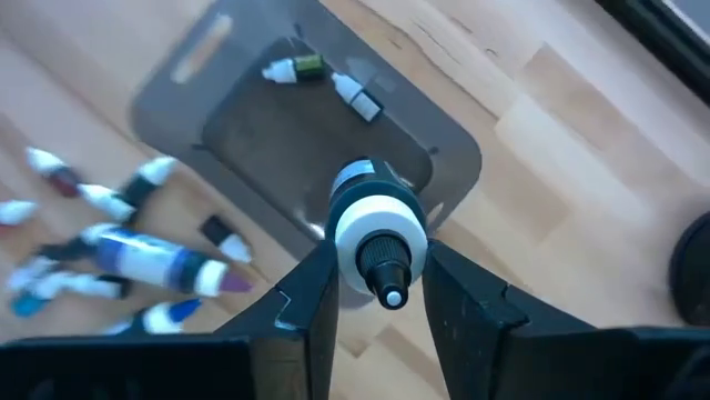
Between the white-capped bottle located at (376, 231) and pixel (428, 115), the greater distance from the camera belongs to pixel (428, 115).
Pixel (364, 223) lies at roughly 0.106 m from the camera.
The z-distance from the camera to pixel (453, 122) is 0.305 m.
